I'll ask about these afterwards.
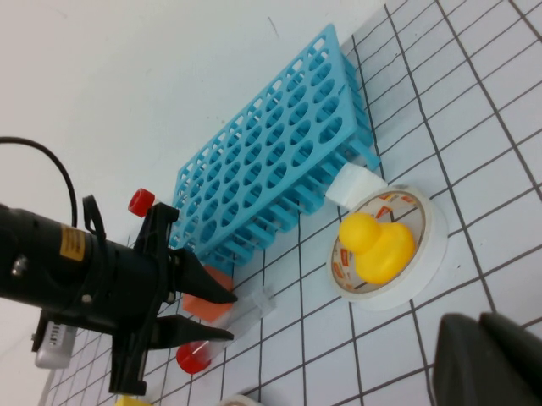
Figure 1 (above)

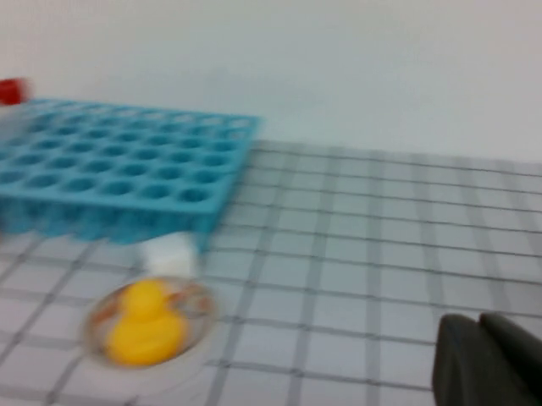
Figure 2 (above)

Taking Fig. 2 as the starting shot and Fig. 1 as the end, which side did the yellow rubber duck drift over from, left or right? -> left
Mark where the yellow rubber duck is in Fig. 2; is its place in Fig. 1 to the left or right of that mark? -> right
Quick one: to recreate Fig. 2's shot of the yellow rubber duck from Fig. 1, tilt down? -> no
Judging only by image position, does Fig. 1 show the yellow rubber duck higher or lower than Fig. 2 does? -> higher
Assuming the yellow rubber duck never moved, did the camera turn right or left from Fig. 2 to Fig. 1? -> left
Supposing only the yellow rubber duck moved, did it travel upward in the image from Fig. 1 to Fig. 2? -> no
